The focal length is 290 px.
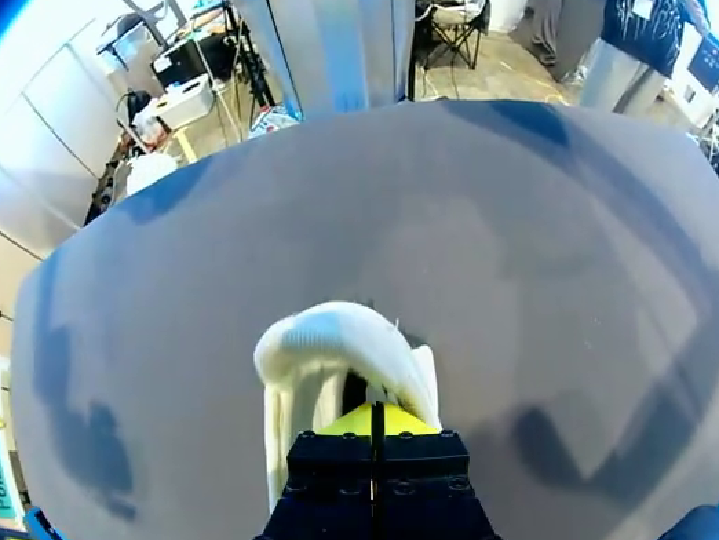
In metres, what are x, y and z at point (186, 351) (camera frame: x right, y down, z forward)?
(-0.149, 0.066, 0.210)

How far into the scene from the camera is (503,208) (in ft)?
0.74

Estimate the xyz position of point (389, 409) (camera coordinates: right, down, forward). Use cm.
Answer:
(1.1, 5.2, 9.9)

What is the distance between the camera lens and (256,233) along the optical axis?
0.803ft

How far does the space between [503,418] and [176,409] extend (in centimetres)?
25.7

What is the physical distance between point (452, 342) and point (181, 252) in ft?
0.85

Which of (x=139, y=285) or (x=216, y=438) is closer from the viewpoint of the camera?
(x=216, y=438)

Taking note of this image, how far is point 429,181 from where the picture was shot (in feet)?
0.81

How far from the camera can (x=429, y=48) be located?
66.14 inches

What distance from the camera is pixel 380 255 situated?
22.2cm

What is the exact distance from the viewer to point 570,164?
241mm

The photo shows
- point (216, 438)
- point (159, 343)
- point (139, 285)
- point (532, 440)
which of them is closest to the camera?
point (532, 440)

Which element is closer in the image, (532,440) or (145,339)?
(532,440)

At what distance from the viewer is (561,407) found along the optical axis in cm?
15.7

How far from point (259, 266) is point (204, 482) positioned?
0.19 m

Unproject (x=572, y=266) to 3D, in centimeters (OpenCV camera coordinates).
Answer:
(17.8, -0.6, 19.8)

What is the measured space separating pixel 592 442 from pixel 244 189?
385mm

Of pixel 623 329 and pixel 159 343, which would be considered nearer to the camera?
pixel 623 329

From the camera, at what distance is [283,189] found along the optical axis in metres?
0.26

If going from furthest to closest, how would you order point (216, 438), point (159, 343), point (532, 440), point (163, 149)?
1. point (163, 149)
2. point (159, 343)
3. point (216, 438)
4. point (532, 440)

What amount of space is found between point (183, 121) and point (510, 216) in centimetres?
228.8

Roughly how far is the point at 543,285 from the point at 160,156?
1.89 m

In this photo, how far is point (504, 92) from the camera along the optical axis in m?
1.44
